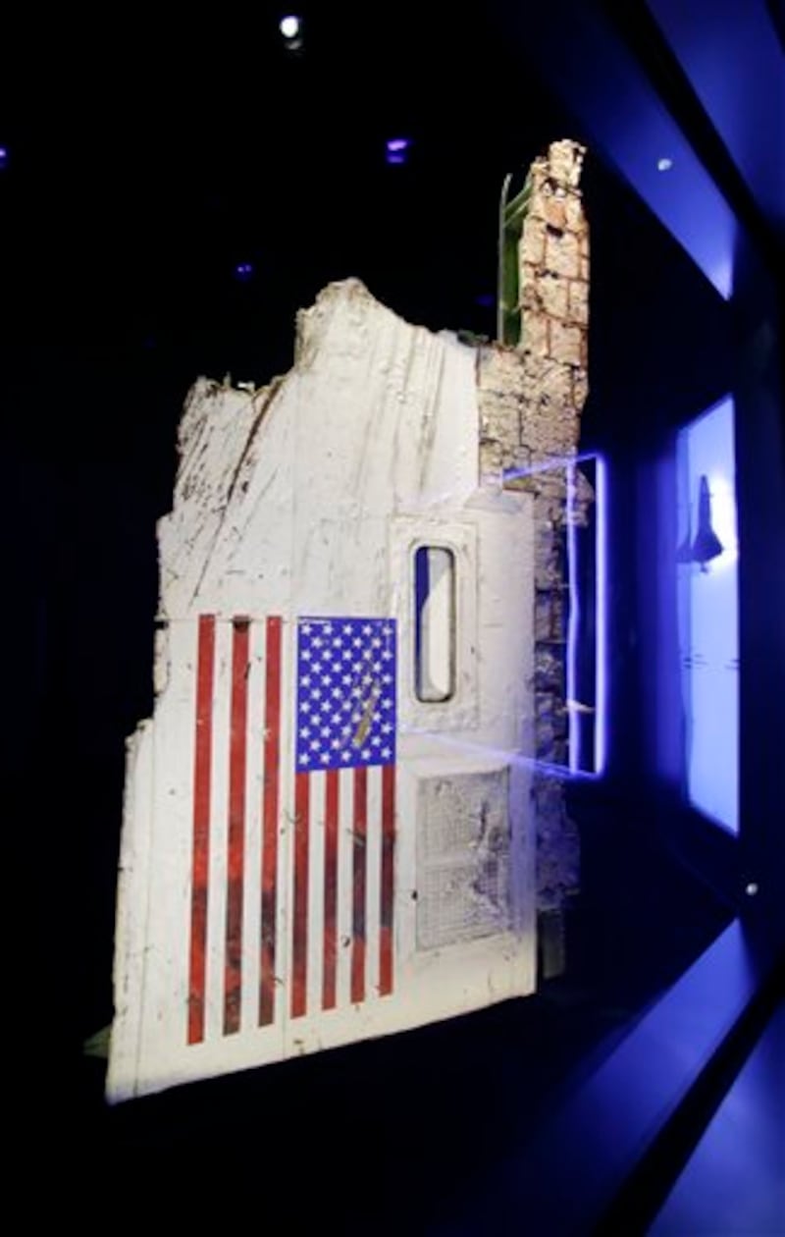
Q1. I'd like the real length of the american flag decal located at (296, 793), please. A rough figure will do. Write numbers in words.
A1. six feet

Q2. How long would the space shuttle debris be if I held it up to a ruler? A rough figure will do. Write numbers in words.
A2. fifteen feet

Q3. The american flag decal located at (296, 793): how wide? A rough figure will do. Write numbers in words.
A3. three feet

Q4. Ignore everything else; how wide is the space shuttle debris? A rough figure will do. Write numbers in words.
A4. six feet

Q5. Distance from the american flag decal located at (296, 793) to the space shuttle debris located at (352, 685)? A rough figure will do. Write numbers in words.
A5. two feet

